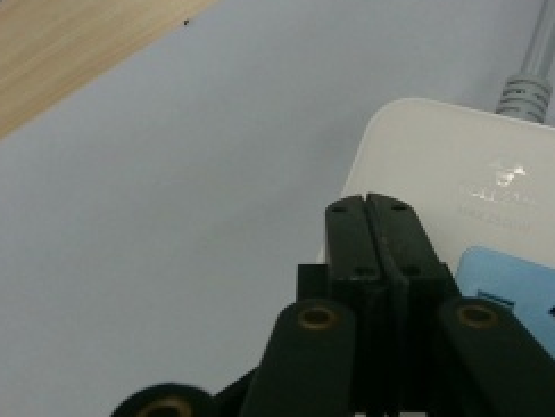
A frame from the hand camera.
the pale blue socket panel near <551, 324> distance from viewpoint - 10 cm
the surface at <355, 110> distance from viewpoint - 16 cm
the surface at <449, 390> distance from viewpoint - 7 cm
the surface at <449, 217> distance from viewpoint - 11 cm
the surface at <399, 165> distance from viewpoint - 12 cm
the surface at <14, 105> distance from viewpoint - 23 cm
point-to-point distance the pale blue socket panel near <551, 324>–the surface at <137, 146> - 14 cm
